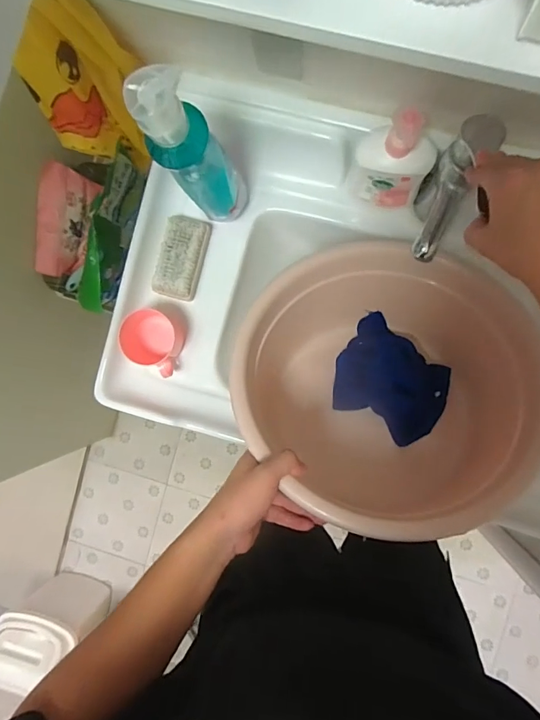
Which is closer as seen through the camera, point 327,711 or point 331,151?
point 327,711

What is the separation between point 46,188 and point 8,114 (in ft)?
0.447

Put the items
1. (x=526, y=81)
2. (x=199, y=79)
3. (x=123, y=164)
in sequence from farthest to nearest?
(x=123, y=164), (x=199, y=79), (x=526, y=81)

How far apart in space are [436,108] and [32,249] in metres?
0.774

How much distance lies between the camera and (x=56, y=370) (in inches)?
40.72

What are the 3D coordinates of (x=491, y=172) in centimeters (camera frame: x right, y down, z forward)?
(18.6, -15.7, 36.6)

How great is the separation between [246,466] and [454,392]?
0.329m

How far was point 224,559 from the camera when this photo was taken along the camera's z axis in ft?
1.349

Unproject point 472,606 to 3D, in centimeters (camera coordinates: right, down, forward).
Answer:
(64.0, 77.7, 137.8)

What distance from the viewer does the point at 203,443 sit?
1.487 meters

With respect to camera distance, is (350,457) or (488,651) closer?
(350,457)

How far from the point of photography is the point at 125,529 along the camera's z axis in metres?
1.525

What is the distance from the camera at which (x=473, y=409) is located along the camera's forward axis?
1.885ft

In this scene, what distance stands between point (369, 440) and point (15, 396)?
76.1 cm

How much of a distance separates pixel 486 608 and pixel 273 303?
136.9 centimetres

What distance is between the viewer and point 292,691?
0.498m

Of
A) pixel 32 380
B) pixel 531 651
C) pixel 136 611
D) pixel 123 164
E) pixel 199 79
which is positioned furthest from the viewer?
pixel 531 651

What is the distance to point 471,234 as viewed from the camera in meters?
0.413

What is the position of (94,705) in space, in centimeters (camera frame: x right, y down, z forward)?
(-14.0, 27.6, 34.9)

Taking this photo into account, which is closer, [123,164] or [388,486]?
[388,486]

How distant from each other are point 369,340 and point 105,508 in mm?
1271

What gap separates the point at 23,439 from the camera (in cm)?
100.1

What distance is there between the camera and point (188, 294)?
0.633 m
